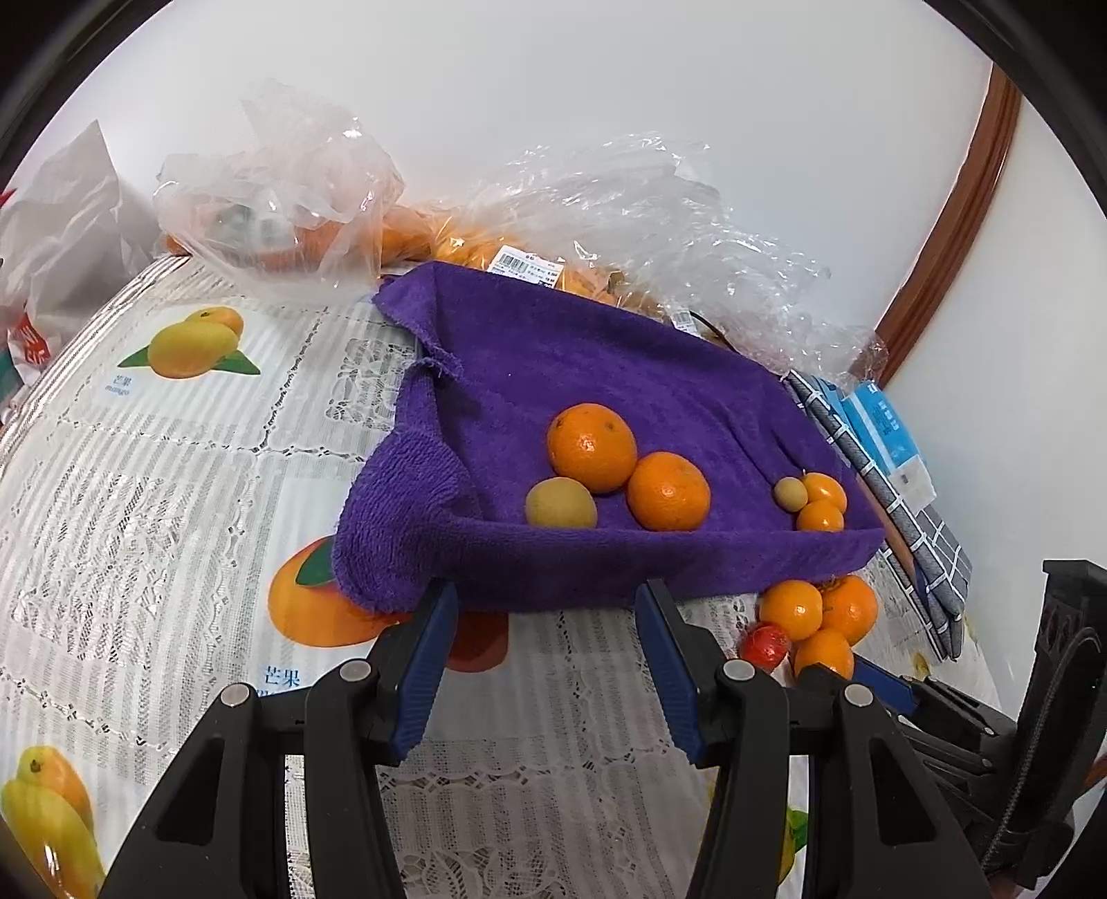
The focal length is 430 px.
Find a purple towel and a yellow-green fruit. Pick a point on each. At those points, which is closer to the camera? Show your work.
Purple towel: pixel (623, 374), depth ≈ 30.0 cm
Yellow-green fruit: pixel (561, 503), depth ≈ 15.5 cm
Compare the depths: 15.5 < 30.0
Answer: yellow-green fruit
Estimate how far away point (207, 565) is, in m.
0.107
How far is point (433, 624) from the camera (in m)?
0.093
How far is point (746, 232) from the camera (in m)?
0.424
